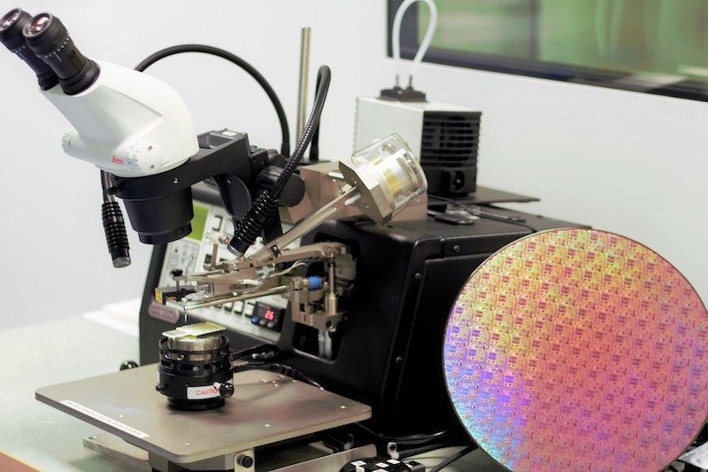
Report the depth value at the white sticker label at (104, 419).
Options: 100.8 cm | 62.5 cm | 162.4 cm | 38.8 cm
162.4 cm
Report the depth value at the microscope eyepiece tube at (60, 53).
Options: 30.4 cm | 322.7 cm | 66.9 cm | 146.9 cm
146.9 cm
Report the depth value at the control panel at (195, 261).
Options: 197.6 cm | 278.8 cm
197.6 cm
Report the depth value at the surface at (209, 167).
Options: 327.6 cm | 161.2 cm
161.2 cm
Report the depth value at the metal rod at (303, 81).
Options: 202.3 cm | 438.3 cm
202.3 cm
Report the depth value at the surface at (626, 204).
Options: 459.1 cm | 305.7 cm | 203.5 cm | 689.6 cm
203.5 cm
